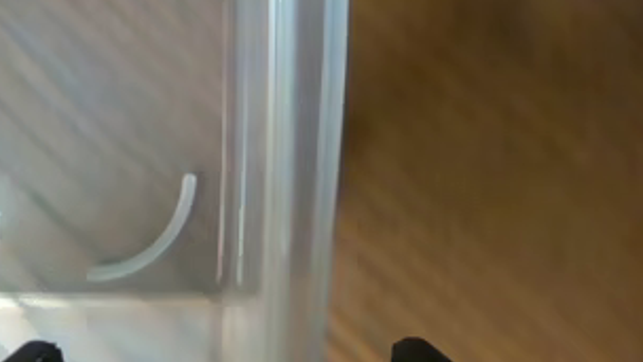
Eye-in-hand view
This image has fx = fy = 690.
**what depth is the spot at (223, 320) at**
7.2 in.

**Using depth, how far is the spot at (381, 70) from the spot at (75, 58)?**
3.1 in.

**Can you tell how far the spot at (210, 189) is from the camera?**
7.0 in.

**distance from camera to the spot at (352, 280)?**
7.2 in.

